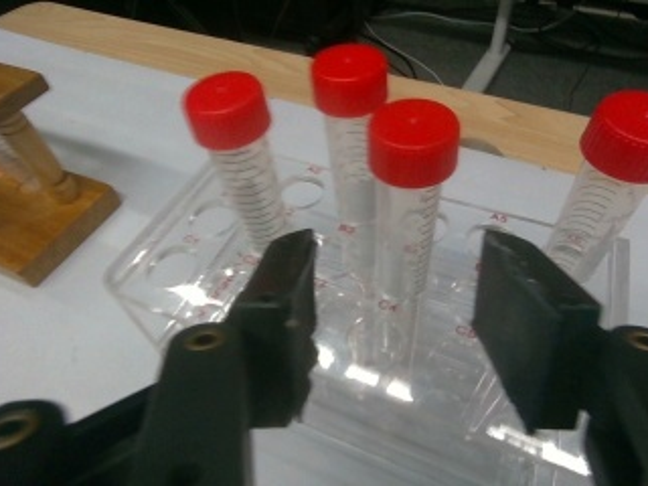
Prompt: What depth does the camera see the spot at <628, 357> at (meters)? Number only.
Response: 0.061

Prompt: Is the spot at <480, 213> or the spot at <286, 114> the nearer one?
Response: spot at <480, 213>

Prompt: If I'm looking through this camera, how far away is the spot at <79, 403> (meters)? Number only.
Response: 0.197

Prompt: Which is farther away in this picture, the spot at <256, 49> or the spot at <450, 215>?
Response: spot at <256, 49>

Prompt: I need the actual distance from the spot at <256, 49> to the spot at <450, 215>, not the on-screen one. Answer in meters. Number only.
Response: 0.346

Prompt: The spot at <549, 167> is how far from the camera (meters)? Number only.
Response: 0.292

